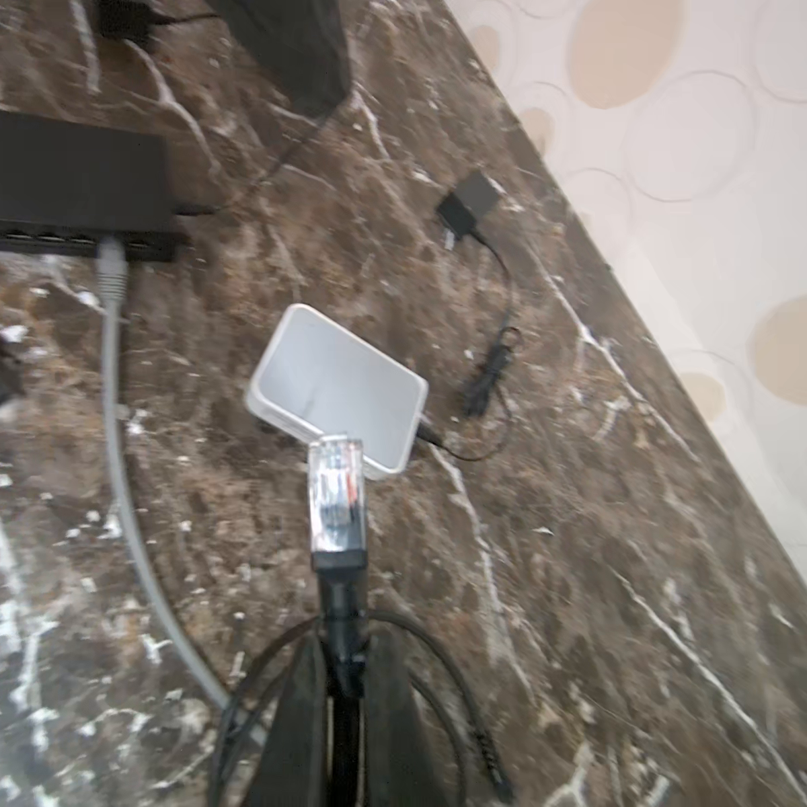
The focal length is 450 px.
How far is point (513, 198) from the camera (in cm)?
45.2
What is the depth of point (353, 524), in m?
0.09
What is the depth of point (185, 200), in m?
0.30
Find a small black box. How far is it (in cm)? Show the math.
Location: (40, 183)
Edge pixels: (6, 249), (29, 115)
Apparent size = √((29 - 6)² + (249 - 115)²) = 136 px
Actual size ≈ 7.1 cm
Depth = focal length · actual size / apparent size = 450 · 7.1 / 136 = 23.5 cm
